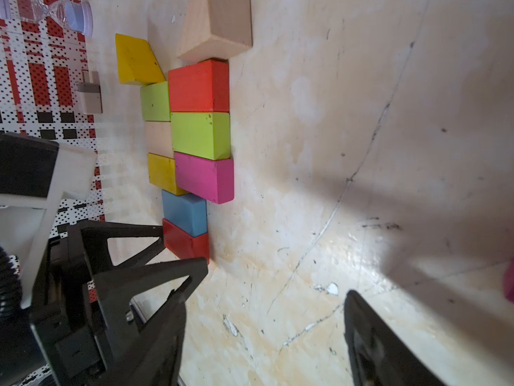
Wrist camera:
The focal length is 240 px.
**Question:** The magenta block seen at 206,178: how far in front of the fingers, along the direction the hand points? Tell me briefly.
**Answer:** 8.8 centimetres in the pointing direction.

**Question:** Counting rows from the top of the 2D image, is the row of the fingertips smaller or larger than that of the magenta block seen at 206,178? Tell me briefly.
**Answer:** The row number is larger for the fingertips.

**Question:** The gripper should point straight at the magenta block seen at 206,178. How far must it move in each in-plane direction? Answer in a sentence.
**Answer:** Adjust 4.0 centimetres to the left and 1.1 centimetres up.

